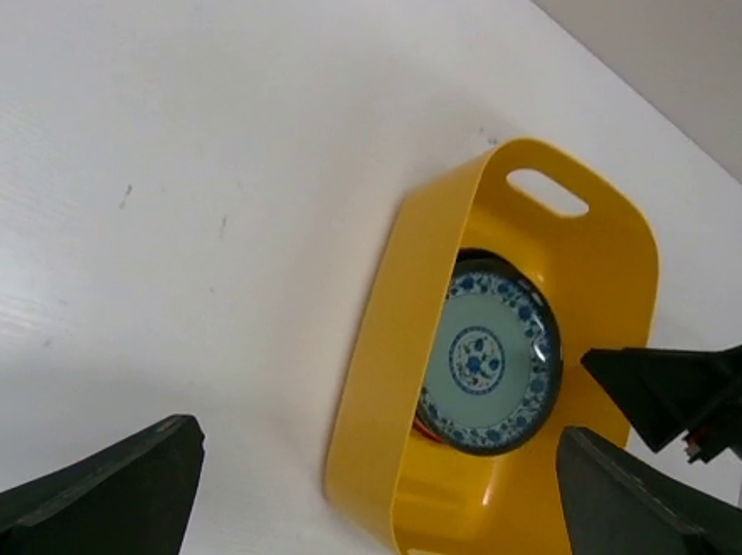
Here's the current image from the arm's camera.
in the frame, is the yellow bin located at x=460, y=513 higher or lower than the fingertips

Lower.

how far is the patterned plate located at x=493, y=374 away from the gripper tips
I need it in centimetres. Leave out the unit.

38.5

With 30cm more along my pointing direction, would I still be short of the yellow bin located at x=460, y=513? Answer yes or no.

No.

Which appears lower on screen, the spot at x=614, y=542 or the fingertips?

The spot at x=614, y=542.

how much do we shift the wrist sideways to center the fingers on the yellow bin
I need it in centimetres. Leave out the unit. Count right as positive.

+5.5

